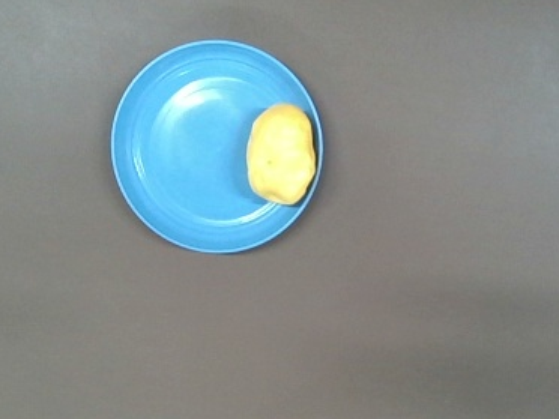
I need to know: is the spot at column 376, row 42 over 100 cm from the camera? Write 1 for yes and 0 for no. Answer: 0
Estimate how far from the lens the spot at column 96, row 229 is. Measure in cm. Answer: 58.5 cm.
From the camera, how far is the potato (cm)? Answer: Looks like 52.3 cm.
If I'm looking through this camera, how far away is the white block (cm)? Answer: This image doesn't seem to have a white block in it.
